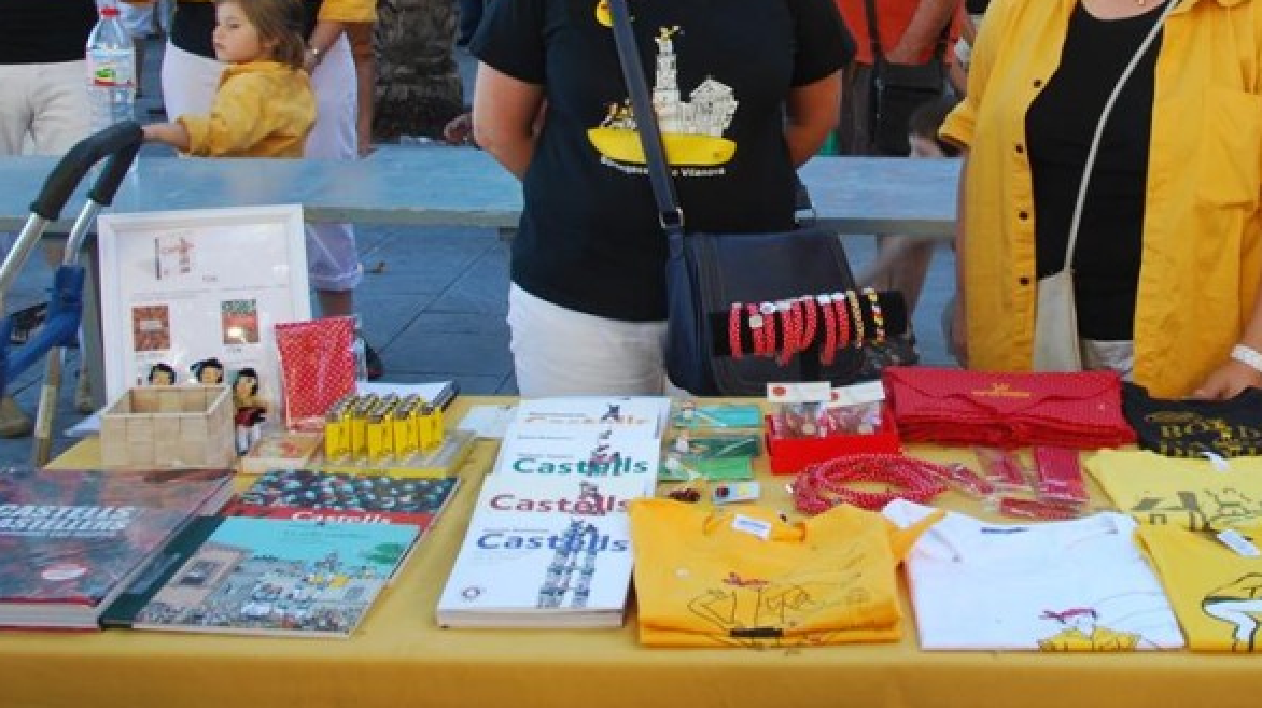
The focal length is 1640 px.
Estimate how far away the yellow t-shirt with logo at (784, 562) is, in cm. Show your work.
Opposite edges: (628, 515), (940, 515)
Real size ~ 38.2 cm
Size in the image = 940 - 628 = 312 px
Depth = focal length * real size / size in the image = 1640 * 38.2 / 312 = 200.8 cm
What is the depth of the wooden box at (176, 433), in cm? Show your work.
Opposite edges: (98, 434), (235, 431)
Real size ~ 19.7 cm
Size in the image = sqrt((235 - 98)**2 + (434 - 431)**2) = 137 px
Depth = focal length * real size / size in the image = 1640 * 19.7 / 137 = 235.8 cm
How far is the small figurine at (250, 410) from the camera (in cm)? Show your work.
Opposite edges: (245, 367), (254, 446)
Real size ~ 12.4 cm
Size in the image = sqrt((254 - 245)**2 + (446 - 367)**2) = 80 px
Depth = focal length * real size / size in the image = 1640 * 12.4 / 80 = 254.2 cm
